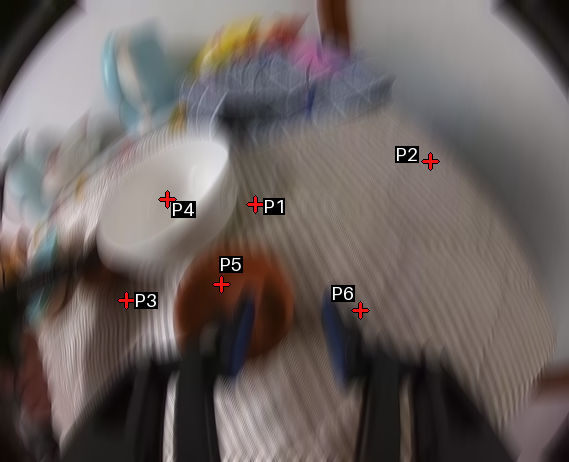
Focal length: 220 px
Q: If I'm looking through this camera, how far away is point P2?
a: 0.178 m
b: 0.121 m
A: a
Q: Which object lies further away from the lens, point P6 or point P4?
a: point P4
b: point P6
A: a
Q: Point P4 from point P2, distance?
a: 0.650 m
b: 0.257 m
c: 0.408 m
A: b
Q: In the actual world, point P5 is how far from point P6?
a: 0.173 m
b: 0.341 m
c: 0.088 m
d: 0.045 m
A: c
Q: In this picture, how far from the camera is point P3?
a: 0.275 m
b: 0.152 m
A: b
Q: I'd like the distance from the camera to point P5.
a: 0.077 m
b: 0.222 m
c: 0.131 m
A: c
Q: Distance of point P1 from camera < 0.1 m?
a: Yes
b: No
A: b
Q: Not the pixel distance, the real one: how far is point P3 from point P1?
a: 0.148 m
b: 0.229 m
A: a
